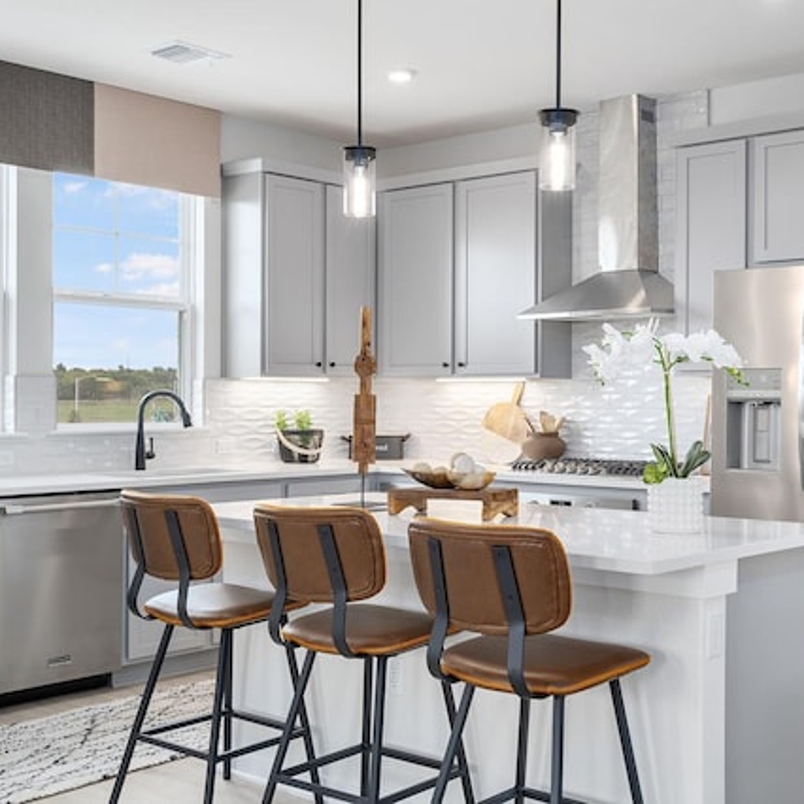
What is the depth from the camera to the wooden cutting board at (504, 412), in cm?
659.0
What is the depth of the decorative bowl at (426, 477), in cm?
342.0
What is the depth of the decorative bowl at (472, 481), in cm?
337.1
